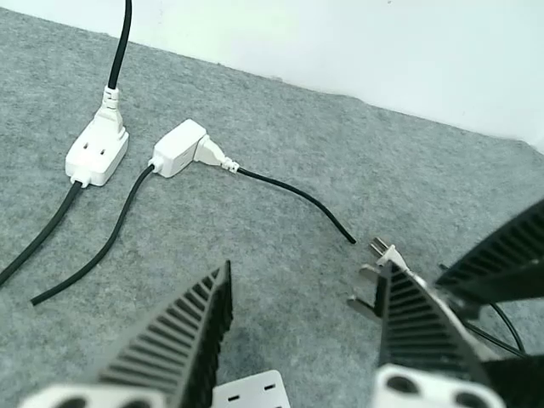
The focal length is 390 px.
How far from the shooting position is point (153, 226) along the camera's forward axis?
0.241m

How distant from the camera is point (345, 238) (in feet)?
0.958

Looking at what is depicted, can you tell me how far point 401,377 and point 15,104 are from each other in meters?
0.283

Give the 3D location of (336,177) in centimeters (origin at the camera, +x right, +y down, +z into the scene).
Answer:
(6.2, -2.1, 33.3)

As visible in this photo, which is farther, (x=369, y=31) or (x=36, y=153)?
(x=369, y=31)

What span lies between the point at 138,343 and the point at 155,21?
330 mm

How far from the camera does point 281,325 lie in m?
0.236

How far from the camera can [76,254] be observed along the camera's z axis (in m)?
0.218

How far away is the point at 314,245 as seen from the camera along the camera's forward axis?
27.7 cm

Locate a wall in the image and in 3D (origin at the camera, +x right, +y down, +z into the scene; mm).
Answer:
[340,42], at (80, -165, 404)

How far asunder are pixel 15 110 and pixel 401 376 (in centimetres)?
27.9

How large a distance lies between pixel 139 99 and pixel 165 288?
15.7 centimetres

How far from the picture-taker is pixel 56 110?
267mm

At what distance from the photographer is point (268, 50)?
396 mm

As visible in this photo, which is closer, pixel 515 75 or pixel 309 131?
pixel 309 131

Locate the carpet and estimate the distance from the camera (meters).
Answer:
[340, 183], 0.330 meters

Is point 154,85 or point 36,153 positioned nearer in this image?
point 36,153

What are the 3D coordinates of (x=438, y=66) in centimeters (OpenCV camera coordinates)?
(20.1, -15.5, 44.8)

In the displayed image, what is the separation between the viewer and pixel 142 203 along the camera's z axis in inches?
9.70
